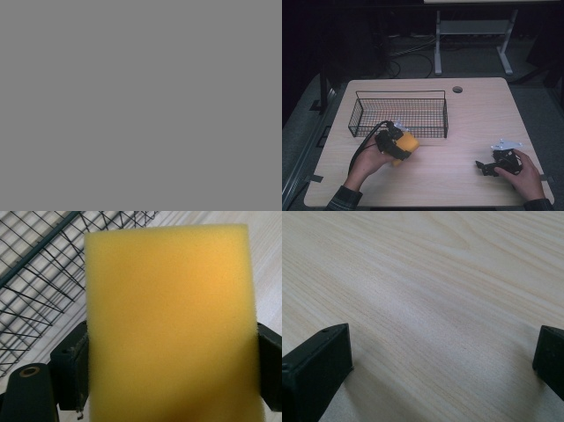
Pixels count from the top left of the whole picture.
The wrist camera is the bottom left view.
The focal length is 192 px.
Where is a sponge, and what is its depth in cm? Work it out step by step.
Position in the image: (169, 320)
Endpoints: (87, 327), (255, 322)
Size in pixels = √((255 - 87)² + (327 - 322)²) = 168 px
Actual size ≈ 6.7 cm
Distance = focal length × actual size / size in pixels = 192 × 6.7 / 168 = 7.7 cm
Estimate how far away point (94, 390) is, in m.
0.075
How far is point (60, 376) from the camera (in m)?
0.066
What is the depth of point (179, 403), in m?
0.072
